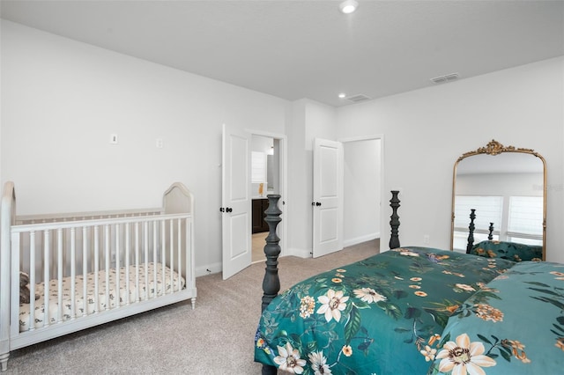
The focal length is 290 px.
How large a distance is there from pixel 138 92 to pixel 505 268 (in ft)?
12.1

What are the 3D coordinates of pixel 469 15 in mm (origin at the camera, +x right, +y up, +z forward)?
(1537, 1414, 2350)

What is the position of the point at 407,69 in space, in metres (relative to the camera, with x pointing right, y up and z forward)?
(1.51, 1.43, 3.45)

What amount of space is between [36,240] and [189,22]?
7.75 feet

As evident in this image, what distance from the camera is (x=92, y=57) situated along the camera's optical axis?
2904mm

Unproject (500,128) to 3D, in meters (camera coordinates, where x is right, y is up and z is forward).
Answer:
(2.70, 0.74, 3.54)

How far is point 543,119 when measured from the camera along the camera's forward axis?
3.24 meters

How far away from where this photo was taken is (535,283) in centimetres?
120

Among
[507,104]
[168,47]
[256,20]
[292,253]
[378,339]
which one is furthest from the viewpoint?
[292,253]

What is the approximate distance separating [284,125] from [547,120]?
11.0 feet

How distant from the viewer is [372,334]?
3.84 feet

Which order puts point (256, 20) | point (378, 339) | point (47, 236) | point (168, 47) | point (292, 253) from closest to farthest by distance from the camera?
point (378, 339) < point (47, 236) < point (256, 20) < point (168, 47) < point (292, 253)

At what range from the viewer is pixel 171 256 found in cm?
269

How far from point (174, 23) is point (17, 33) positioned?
1.39m

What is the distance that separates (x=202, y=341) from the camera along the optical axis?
85.4 inches

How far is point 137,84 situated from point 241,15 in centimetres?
156

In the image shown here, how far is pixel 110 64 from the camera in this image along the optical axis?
3.02 m

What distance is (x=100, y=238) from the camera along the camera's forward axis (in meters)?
2.85

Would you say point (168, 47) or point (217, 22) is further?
point (168, 47)

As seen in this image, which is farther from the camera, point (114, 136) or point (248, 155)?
point (248, 155)

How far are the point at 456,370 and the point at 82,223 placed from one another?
8.13 feet

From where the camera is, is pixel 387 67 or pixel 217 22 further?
pixel 387 67

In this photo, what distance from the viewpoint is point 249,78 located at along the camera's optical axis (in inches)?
150
